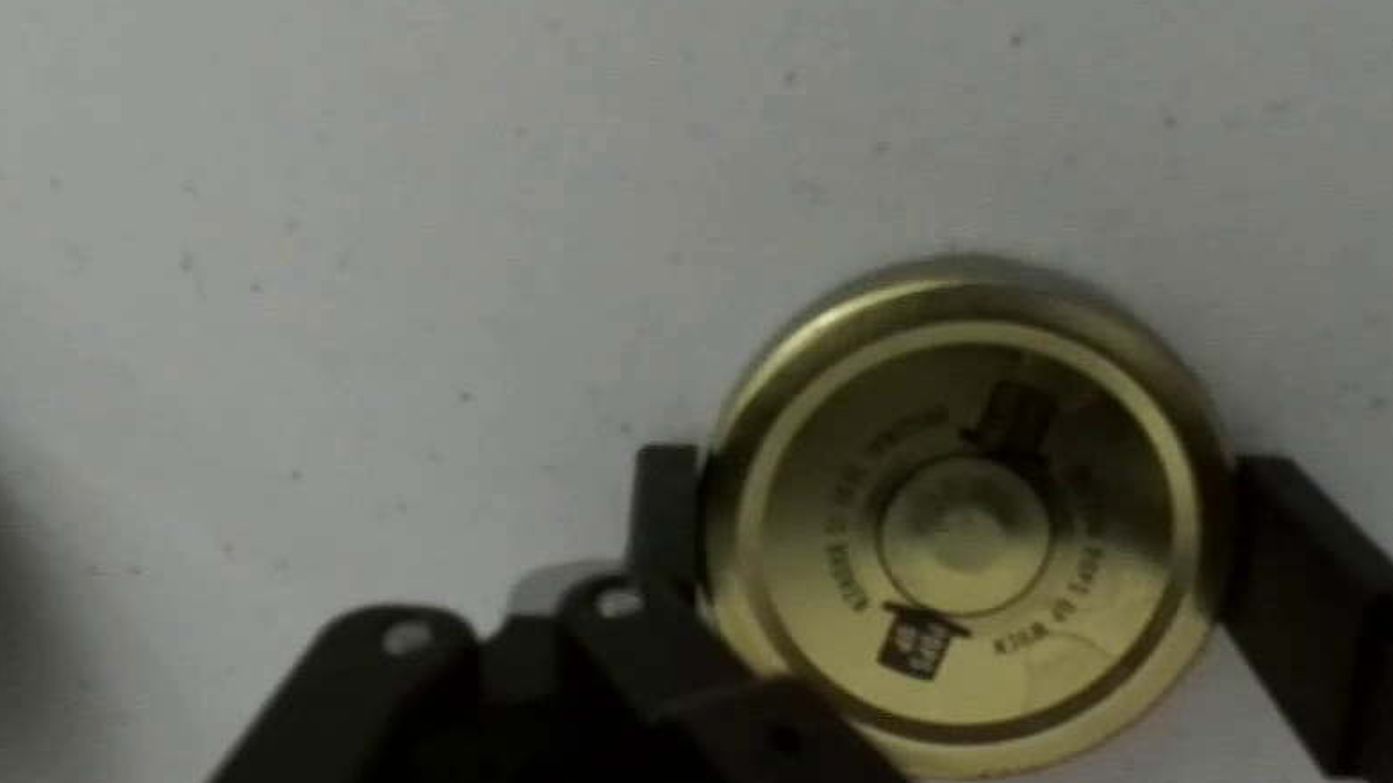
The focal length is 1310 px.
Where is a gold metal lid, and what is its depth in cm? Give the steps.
Location: (969, 678)
Edges: (752, 363), (1194, 661)
Apparent size = sqrt((1194 - 752)^2 + (661 - 363)^2) = 533 px
Actual size ≈ 6.4 cm
Distance from the camera = focal length * actual size / apparent size = 1310 * 6.4 / 533 = 15.7 cm
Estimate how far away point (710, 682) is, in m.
0.11
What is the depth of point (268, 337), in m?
0.16
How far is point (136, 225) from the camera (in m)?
0.16
